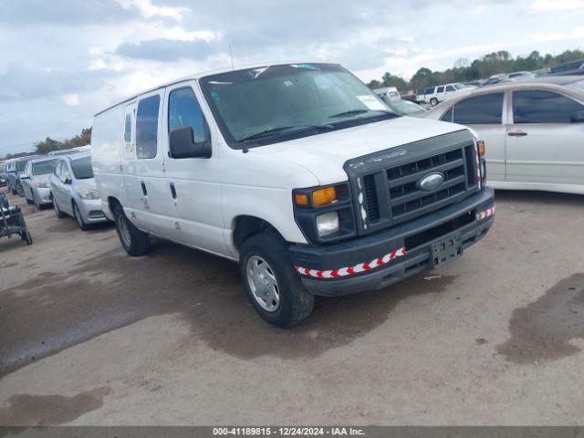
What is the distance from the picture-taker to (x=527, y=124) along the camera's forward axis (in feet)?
22.9

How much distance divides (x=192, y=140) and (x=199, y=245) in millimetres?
1295

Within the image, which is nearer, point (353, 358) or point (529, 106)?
point (353, 358)

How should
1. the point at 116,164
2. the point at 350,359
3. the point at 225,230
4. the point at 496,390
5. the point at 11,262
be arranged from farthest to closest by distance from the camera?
the point at 11,262
the point at 116,164
the point at 225,230
the point at 350,359
the point at 496,390

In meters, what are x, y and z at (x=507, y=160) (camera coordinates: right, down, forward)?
(2.97, -0.81, 7.20)

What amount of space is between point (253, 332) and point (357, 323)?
0.90 meters

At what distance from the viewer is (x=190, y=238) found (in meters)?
5.53

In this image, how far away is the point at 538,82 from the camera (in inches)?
280

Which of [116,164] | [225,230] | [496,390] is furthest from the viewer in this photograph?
[116,164]

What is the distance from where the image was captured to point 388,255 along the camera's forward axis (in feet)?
12.7

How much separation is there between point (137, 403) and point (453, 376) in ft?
7.17

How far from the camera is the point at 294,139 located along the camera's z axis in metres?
4.42

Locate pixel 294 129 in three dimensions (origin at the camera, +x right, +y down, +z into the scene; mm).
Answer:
(20, -786, 4582)

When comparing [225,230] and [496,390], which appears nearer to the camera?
[496,390]

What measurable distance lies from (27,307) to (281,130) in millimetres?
4052

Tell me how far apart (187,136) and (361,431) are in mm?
2772

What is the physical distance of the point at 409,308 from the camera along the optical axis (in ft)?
14.8

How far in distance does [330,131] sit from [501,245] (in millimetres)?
2473

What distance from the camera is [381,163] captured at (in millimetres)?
3850

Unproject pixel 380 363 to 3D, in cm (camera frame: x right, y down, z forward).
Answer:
(63, 102, 370)

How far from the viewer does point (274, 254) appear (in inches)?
162

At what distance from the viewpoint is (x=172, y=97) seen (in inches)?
211
